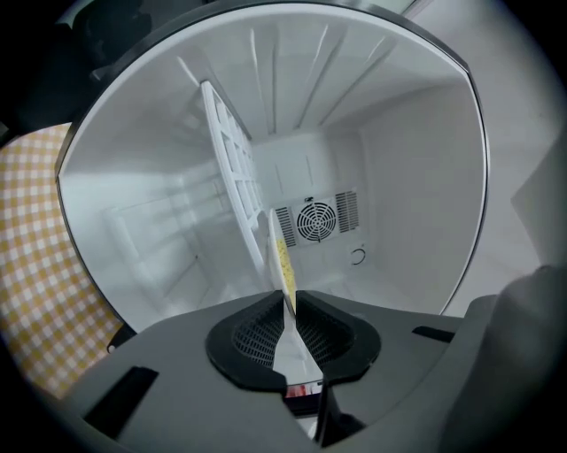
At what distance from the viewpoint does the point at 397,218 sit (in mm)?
200

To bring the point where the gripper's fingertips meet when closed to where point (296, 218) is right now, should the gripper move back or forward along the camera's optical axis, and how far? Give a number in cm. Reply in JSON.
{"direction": "forward", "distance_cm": 14.8}

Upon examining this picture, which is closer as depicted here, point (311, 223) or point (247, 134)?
point (247, 134)

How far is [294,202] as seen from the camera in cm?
25.0

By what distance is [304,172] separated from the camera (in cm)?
23.4

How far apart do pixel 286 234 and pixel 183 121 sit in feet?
0.768

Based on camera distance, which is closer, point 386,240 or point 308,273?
point 386,240

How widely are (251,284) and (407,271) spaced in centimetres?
33.6

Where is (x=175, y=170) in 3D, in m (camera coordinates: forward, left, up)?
(0.185, 0.192, 0.096)

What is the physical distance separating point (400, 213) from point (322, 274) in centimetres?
21.6

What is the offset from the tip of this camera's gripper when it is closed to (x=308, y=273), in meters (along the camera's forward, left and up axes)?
(0.195, -0.045, -0.062)

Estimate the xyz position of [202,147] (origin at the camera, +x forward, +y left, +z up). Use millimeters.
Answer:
(155, 118, 110)

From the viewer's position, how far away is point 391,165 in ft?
0.583

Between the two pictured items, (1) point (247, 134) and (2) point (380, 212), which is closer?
(1) point (247, 134)

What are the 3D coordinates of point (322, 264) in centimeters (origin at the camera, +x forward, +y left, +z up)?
(30.1, -8.6, -9.3)

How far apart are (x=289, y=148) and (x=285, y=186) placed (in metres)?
0.069

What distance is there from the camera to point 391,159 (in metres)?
0.173

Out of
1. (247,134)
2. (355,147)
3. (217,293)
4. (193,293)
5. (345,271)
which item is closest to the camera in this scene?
(247,134)

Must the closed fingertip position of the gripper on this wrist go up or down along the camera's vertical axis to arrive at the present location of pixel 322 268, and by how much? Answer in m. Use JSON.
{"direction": "down", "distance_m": 0.050}

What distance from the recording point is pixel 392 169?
0.178 metres

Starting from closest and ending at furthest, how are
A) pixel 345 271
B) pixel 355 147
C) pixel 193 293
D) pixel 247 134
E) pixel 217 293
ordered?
pixel 247 134
pixel 193 293
pixel 355 147
pixel 217 293
pixel 345 271

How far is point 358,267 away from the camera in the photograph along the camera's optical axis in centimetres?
31.4

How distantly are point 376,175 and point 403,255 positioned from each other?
0.160 meters

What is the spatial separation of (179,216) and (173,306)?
155 millimetres

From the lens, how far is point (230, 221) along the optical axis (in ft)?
0.828

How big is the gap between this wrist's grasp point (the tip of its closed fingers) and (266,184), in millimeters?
183

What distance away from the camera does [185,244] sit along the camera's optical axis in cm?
21.2
